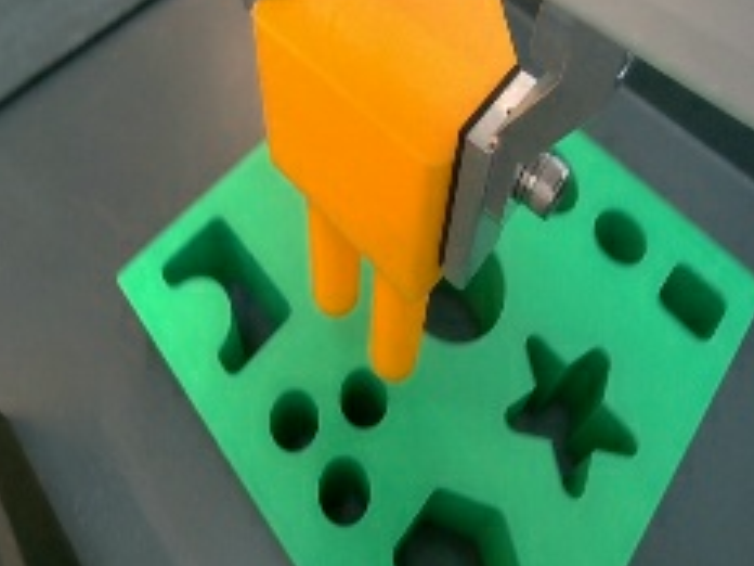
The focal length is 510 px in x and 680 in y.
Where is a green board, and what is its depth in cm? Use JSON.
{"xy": [531, 447], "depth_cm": 21.7}
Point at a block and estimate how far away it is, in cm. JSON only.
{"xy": [375, 60], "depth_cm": 11.9}
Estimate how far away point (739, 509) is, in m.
0.254
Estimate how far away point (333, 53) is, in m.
0.121
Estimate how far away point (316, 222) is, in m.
0.178
